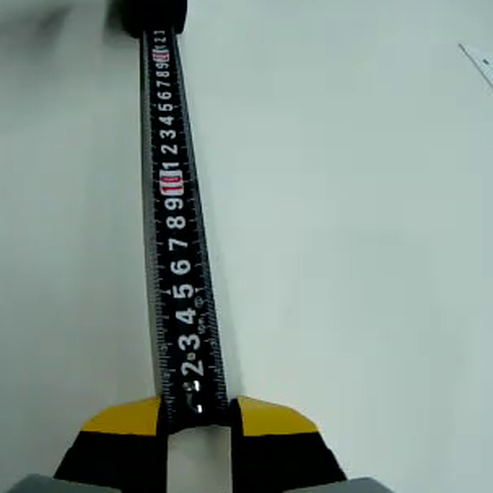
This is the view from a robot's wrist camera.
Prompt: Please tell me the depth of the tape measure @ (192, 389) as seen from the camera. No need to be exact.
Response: 0.11 meters

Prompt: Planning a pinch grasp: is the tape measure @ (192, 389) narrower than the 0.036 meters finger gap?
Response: Yes

